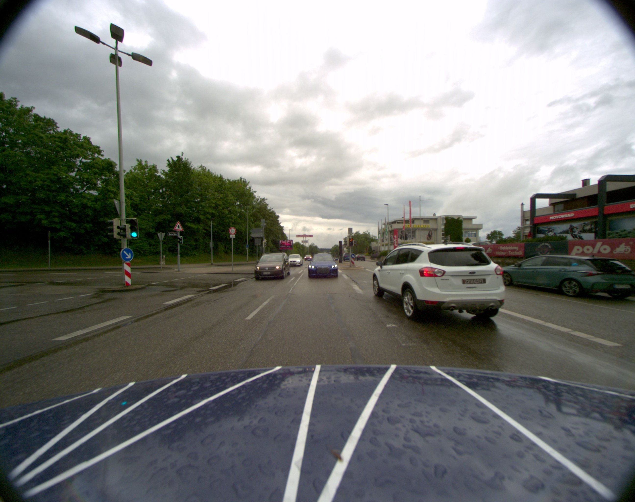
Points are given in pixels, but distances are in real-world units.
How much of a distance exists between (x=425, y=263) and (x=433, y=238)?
71.9 metres

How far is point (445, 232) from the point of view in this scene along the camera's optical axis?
214 ft

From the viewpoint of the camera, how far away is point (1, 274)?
50.1ft

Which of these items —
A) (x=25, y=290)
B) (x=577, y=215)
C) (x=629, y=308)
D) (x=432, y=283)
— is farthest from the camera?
(x=577, y=215)

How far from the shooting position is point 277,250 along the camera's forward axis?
77854mm

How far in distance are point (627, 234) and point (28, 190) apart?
172 feet

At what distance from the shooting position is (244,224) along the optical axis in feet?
134

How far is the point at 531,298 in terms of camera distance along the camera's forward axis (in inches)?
310

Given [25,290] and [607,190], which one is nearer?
[25,290]

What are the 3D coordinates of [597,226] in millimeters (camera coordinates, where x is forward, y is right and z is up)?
(23486, 29344, 2799)

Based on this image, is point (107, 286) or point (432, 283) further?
point (107, 286)

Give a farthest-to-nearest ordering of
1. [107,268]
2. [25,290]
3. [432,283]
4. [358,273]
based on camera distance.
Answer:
[107,268], [358,273], [25,290], [432,283]

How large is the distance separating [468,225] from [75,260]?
84124 mm

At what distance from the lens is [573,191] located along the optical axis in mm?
30634

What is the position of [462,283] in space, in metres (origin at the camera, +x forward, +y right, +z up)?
(4.01, 2.59, -0.54)

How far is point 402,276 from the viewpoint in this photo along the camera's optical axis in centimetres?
521

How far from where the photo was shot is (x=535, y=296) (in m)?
8.32

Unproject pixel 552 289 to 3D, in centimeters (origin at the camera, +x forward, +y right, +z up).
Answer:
(811, 850, -130)

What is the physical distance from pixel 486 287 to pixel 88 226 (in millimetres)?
31726

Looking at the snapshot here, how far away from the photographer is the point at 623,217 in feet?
71.6

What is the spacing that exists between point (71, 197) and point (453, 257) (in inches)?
1224

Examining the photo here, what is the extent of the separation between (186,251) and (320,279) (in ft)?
93.8

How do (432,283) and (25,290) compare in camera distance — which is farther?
(25,290)
